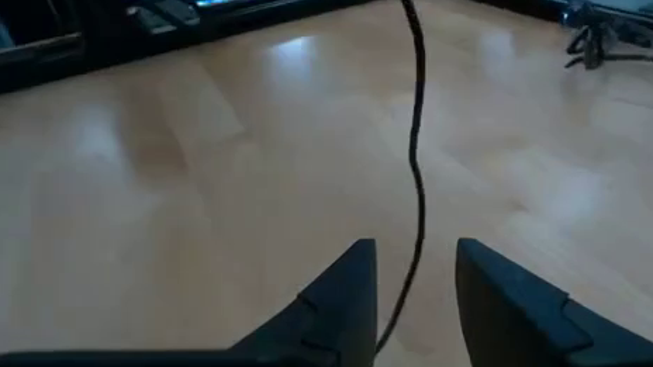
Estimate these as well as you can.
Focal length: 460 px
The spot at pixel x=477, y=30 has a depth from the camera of 16.2 inches.
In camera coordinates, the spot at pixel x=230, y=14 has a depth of 19.5 inches.
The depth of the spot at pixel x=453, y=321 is 6.4 inches.
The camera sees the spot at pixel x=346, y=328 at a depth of 2.5 inches.
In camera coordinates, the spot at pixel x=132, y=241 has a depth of 9.2 inches.
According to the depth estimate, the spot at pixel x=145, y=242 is 9.1 inches from the camera.
